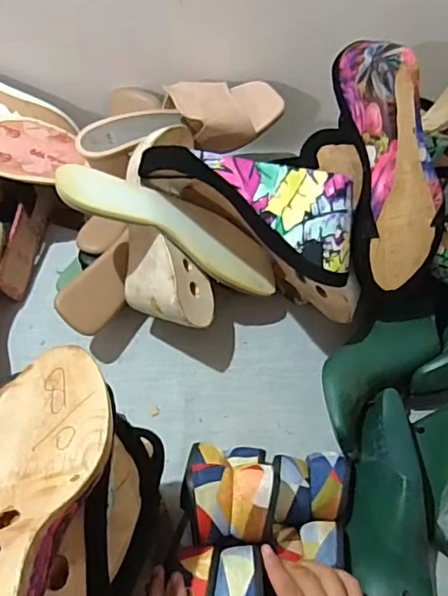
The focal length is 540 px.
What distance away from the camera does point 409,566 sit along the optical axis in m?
0.435

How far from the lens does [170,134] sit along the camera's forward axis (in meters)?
0.596

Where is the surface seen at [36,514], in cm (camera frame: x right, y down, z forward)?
(-9.7, 11.3, 27.9)

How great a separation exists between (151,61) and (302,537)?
0.559 meters

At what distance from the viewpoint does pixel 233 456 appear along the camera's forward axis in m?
0.497

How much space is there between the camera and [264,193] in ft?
1.619

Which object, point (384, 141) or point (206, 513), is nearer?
point (206, 513)

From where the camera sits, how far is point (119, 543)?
1.226ft

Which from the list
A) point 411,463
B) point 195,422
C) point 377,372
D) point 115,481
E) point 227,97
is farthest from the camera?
point 227,97

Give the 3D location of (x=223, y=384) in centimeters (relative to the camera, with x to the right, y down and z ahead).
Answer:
(0.0, 9.7, 58.6)

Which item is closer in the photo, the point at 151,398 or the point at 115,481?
the point at 115,481

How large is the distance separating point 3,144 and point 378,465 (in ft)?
1.714

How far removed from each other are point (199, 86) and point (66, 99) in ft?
0.622

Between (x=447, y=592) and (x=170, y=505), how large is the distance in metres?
0.271

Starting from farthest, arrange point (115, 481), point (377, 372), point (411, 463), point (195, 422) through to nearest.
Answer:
point (195, 422)
point (377, 372)
point (411, 463)
point (115, 481)

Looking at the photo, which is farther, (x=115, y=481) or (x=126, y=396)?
(x=126, y=396)

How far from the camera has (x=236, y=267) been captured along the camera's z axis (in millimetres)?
577

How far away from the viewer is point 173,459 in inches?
21.26

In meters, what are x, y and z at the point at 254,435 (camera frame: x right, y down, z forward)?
(0.032, 0.145, 0.551)

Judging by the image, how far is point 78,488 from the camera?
0.300 m

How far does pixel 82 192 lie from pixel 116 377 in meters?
0.203

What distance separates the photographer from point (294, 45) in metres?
0.640

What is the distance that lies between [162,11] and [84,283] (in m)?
0.317
